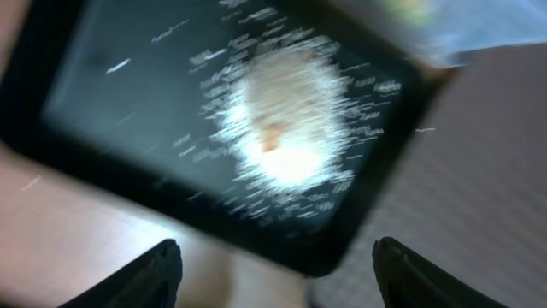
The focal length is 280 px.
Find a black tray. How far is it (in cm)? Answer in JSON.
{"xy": [118, 137], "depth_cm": 22.0}
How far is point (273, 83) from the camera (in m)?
0.223
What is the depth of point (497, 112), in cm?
25.8
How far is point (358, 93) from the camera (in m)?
0.237
